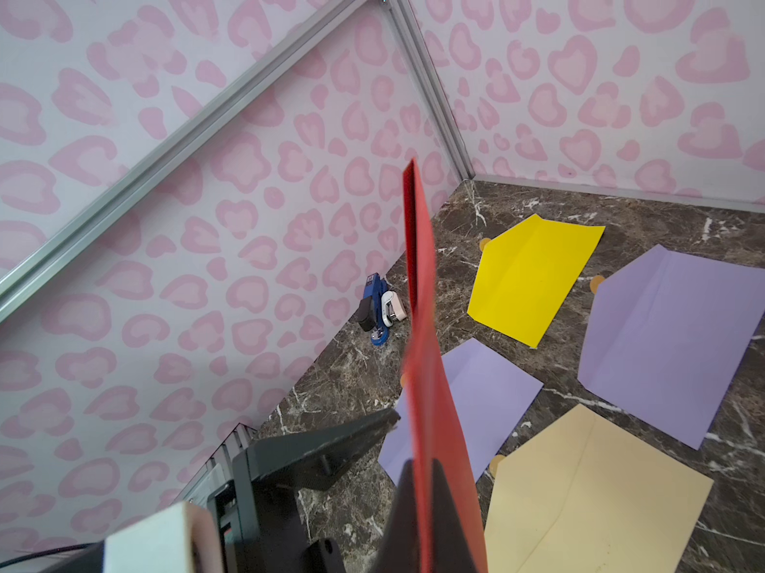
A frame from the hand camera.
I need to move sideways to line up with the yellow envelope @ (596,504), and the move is 179 mm to the right.
